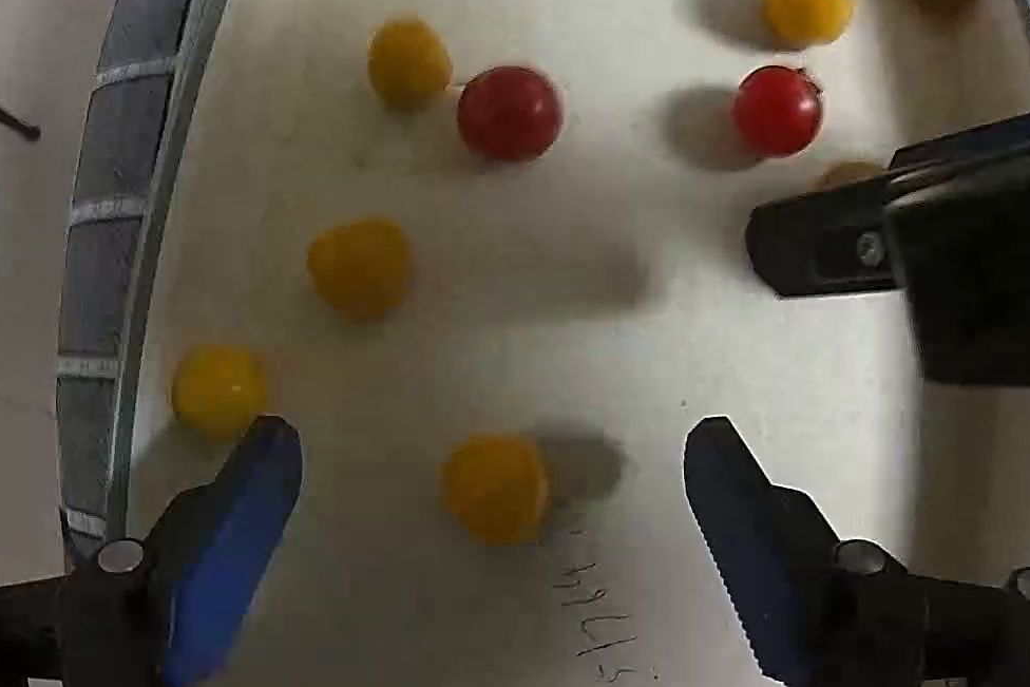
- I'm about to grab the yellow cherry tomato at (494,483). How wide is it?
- ~20 mm.
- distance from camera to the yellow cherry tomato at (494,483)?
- ~113 mm.
